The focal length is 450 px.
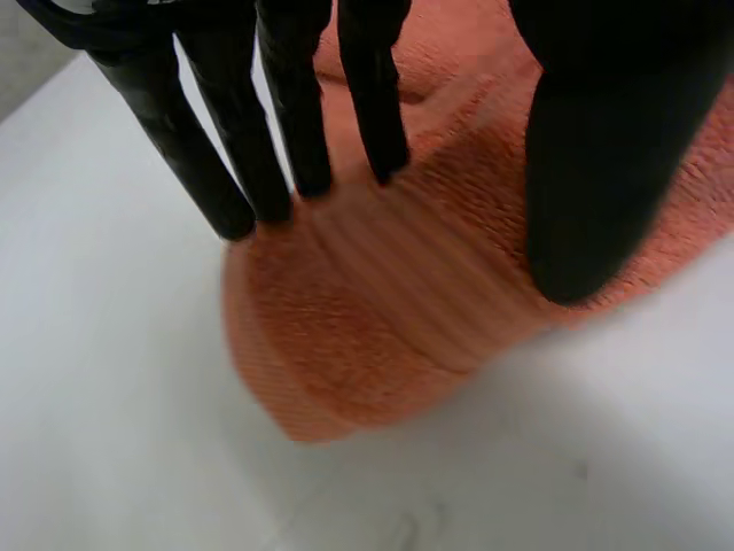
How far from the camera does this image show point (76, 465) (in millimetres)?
196

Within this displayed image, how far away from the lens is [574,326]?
0.14 m

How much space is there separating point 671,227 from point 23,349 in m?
0.31

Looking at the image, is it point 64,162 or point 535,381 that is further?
point 64,162

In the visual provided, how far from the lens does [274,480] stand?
0.16 metres

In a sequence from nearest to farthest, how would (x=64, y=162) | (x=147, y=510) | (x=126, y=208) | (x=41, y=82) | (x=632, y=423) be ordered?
(x=632, y=423) < (x=147, y=510) < (x=126, y=208) < (x=64, y=162) < (x=41, y=82)

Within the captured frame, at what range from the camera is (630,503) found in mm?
114

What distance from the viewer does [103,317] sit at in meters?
0.24

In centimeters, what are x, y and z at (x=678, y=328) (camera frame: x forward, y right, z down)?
(12.6, 8.8, 1.4)

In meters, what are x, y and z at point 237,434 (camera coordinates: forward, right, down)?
(0.171, -0.049, 0.059)

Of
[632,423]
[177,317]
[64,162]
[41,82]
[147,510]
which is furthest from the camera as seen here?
[41,82]

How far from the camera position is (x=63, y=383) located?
0.22 m

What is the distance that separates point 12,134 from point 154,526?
438mm

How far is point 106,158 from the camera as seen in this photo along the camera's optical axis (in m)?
0.32

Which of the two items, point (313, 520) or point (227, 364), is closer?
point (313, 520)

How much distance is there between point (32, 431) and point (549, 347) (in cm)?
23.8

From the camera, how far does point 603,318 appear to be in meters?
0.14

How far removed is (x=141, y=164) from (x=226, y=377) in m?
0.19

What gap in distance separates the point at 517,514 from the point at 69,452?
0.631ft

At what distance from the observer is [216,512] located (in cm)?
16.0

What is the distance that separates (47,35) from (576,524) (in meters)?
0.60

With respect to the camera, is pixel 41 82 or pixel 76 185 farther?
pixel 41 82

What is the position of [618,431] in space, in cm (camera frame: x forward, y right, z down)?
(12.2, 6.8, 4.1)
